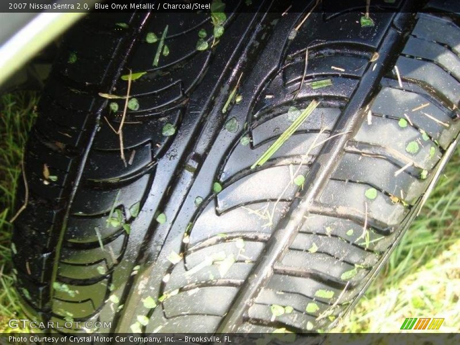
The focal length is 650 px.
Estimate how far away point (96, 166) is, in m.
0.32
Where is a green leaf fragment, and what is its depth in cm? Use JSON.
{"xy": [286, 134], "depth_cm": 32.6}
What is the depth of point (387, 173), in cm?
32.3
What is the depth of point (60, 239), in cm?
32.9
